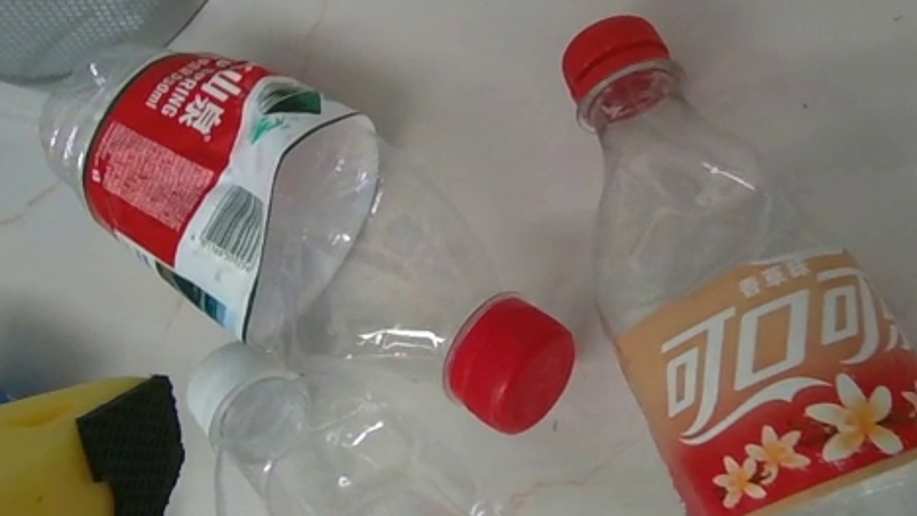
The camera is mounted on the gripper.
the orange-labelled bottle at <764, 383> distance from fingertips (inches) ... 3
the red-labelled bottle at <195, 166> lateral offset (inches; use signs: + is right) ... -5
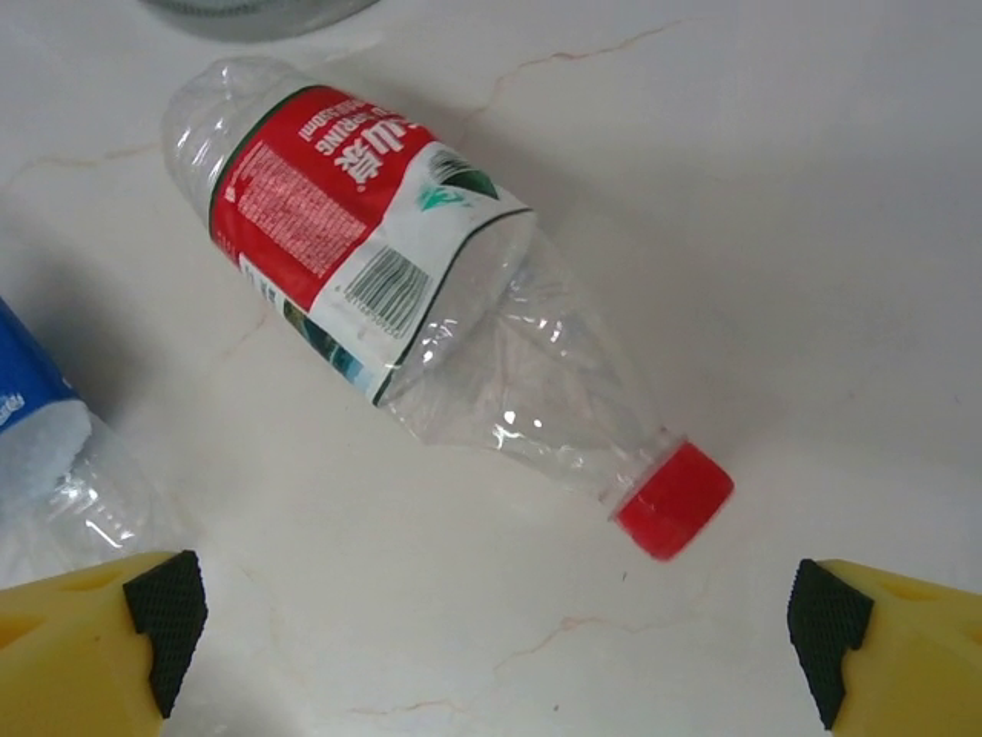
the red-label bottle at <353, 231> distance from fingertips (inches) ... 5
the blue-label bottle at <37, 447> lateral offset (inches; positive means right) ... -6
